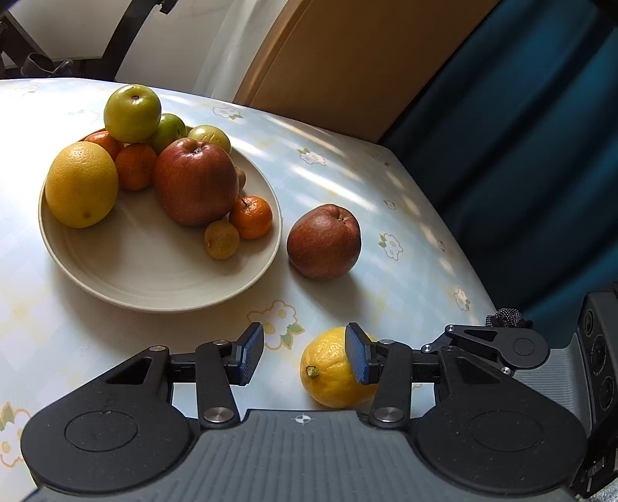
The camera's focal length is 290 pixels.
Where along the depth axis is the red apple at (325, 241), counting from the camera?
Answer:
Around 22.0 cm.
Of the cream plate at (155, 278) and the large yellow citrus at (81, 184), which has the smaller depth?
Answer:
The large yellow citrus.
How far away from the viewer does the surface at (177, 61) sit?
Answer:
Around 74.6 cm.
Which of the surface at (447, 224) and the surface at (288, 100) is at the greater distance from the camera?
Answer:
The surface at (447, 224).
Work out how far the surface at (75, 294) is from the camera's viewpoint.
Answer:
Around 14.1 cm.
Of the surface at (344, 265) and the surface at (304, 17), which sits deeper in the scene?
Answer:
The surface at (304, 17).
